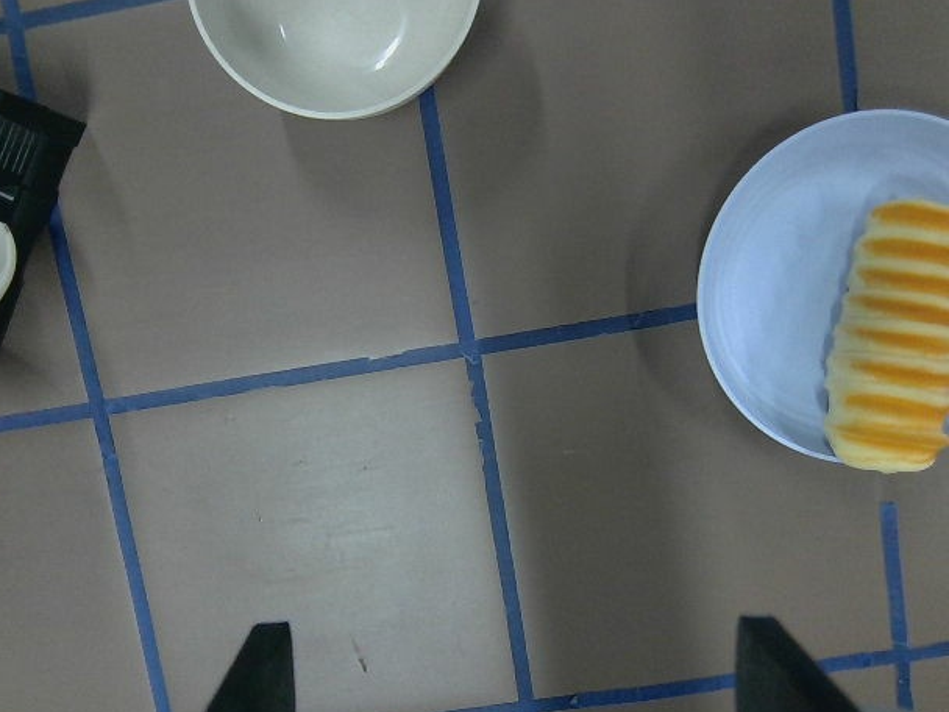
Where along the depth axis is the bread, counting from the camera? (in centimeters) Answer: approx. 39.3 centimeters
In the end effector frame, what up/down move lines me up with the bread? (in centimeters) Answer: up: 3.9 centimeters
Q: lateral offset of the bread from the end effector's fingertips. (in centimeters) Answer: right: 22.2 centimeters
